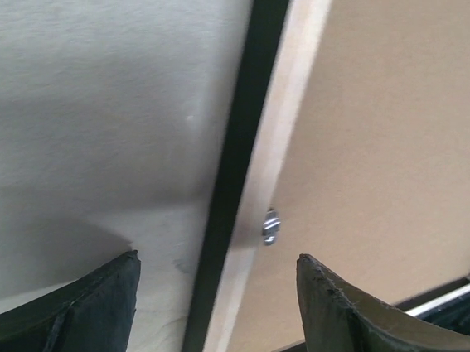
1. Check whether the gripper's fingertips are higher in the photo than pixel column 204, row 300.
yes
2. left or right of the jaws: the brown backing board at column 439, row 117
right
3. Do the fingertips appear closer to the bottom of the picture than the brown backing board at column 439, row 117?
yes
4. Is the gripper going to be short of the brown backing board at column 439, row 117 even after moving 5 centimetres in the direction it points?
yes
